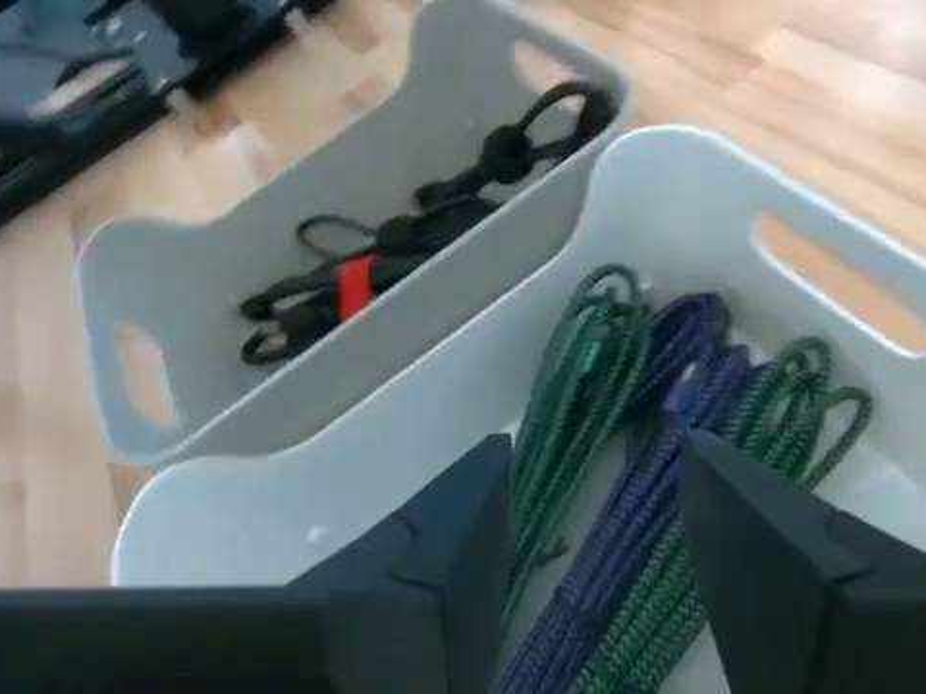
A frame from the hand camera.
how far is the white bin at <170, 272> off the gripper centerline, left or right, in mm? Left by 170 mm.
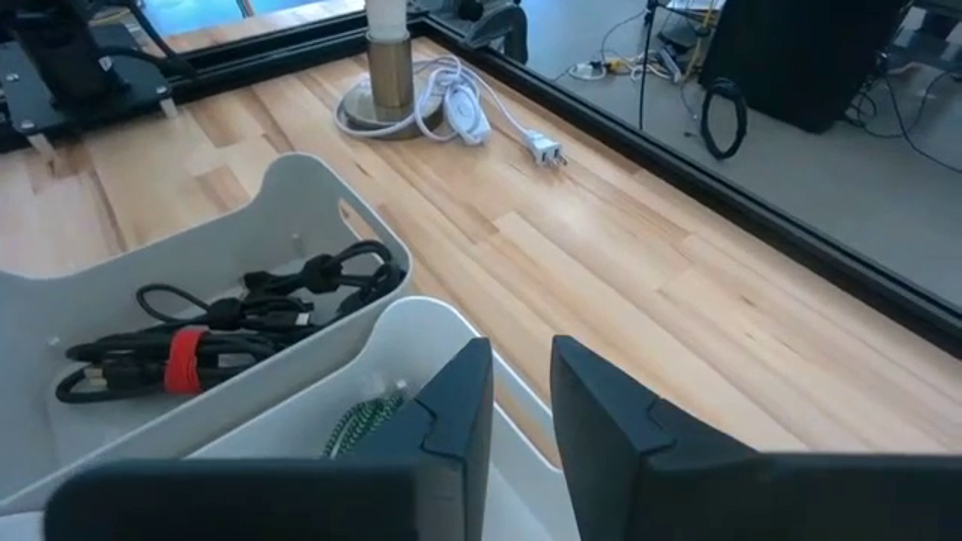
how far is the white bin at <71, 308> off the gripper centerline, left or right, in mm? Left by 232 mm.
